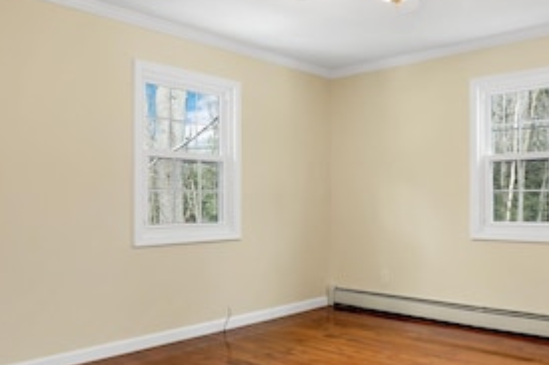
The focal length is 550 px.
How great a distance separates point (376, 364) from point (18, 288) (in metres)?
2.41

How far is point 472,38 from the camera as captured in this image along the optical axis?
4746 mm

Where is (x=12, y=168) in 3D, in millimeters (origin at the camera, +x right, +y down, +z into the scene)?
(-1639, -81, 3557)

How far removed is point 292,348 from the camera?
4.19m

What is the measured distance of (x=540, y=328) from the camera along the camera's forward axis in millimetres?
4308

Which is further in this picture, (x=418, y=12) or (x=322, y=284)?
(x=322, y=284)

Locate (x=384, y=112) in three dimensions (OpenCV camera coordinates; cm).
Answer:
(110, -69, 545)

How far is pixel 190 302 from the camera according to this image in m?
4.51

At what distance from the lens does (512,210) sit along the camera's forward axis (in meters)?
4.63

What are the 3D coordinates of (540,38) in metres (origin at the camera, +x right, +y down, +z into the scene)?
(2.18, -1.17, 4.44)

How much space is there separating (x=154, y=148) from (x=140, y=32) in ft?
2.89

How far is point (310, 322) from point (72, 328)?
217 centimetres

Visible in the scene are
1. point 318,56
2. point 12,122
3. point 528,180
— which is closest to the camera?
point 12,122

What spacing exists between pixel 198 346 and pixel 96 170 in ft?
5.04

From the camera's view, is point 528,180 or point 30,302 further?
point 528,180

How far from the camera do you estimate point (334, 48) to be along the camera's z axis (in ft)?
16.7

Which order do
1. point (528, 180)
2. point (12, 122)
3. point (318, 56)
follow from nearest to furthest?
point (12, 122), point (528, 180), point (318, 56)

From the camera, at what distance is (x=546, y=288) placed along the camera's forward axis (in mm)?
4326

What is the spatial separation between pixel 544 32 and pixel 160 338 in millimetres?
3909

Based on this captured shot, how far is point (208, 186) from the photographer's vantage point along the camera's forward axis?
4843 mm

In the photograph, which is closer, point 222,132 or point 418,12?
point 418,12

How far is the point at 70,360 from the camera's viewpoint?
375cm

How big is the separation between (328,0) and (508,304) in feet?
9.41
